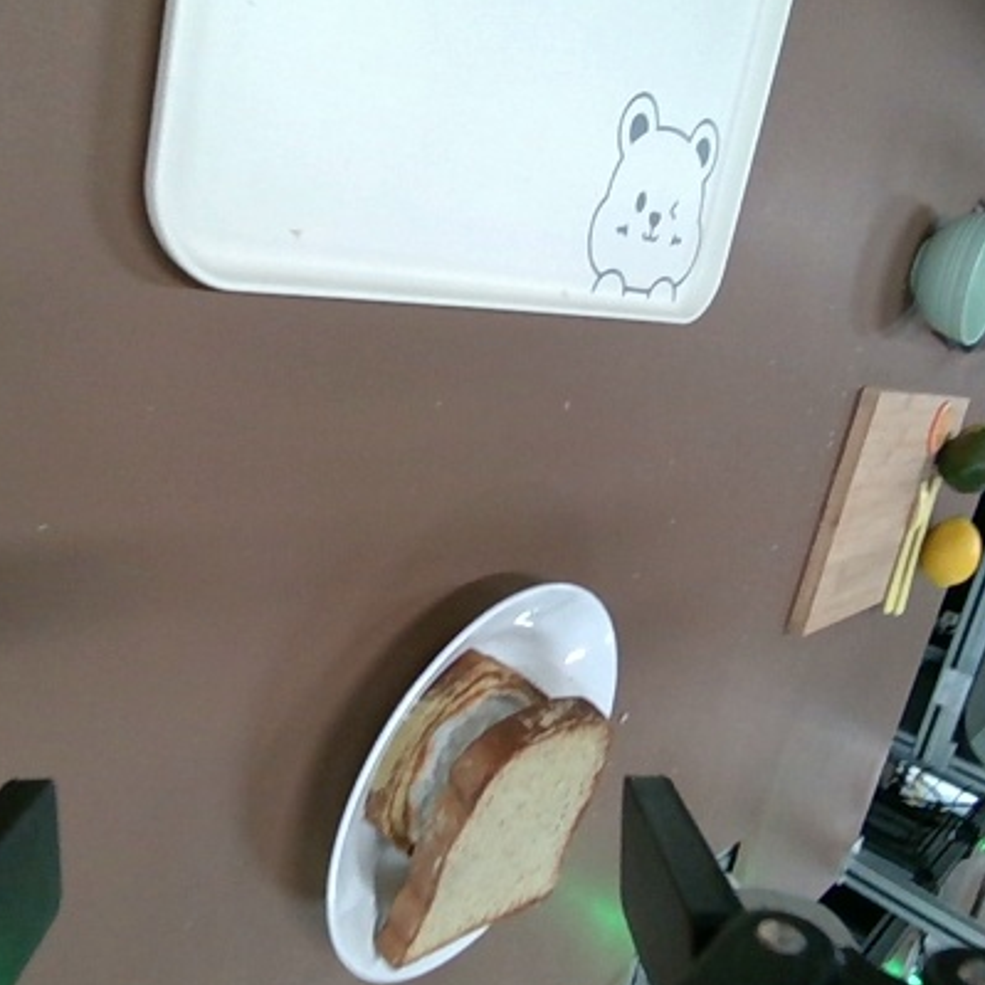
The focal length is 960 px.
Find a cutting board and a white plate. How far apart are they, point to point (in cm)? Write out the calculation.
Cutting board: pixel (885, 460), depth ≈ 90.7 cm
White plate: pixel (551, 633), depth ≈ 52.0 cm
Gap in the image plane ≈ 38.8 cm
Depth gap = 90.7 - 52.0 = 38.7 cm
Straight-line distance = √(gap in the image plane² + depth gap²) = √(38.8² + 38.7²) = 54.8 cm
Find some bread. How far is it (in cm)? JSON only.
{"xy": [512, 801], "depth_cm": 45.0}
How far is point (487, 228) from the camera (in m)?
0.412
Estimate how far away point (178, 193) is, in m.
0.300
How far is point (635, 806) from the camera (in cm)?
13.8
